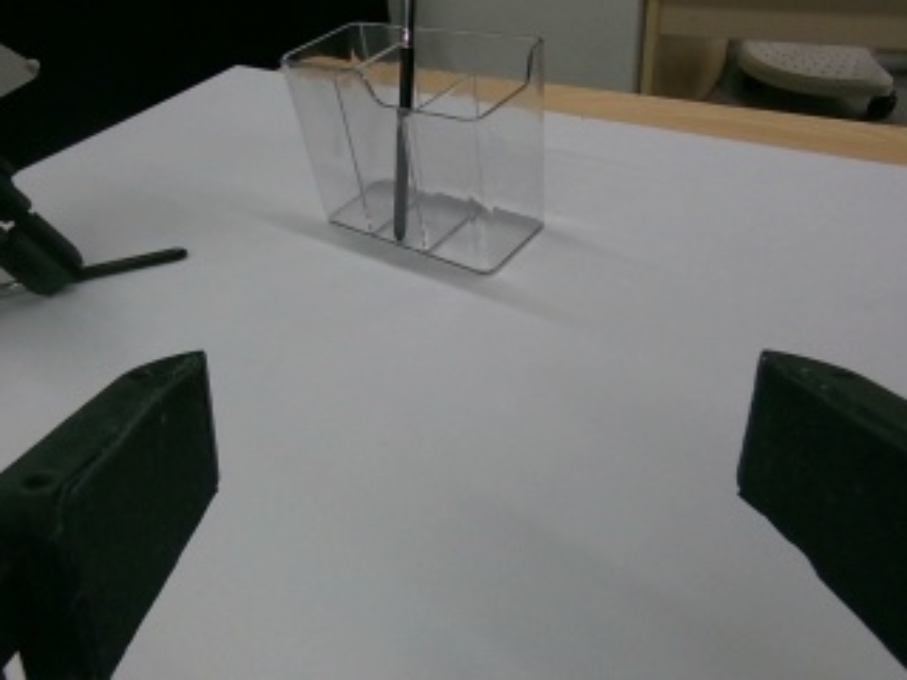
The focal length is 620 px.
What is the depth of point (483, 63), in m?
0.313
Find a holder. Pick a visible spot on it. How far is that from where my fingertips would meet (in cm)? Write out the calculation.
Where the fingertips would meet: pixel (469, 375), depth ≈ 11.2 cm
Holder: pixel (503, 157), depth ≈ 29.2 cm
Ahead = object depth − fingertip depth = 29.2 − 11.2 = 18.0 cm
Right of the fingertips ≈ 3.0 cm
Down from the fingertips ≈ -9.3 cm
Distance = √(ahead² + right² + down²) = √(18.0² + 3.0² + (-9.3)²) = 20.5 cm
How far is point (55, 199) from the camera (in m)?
0.476
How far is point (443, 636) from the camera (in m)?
0.192
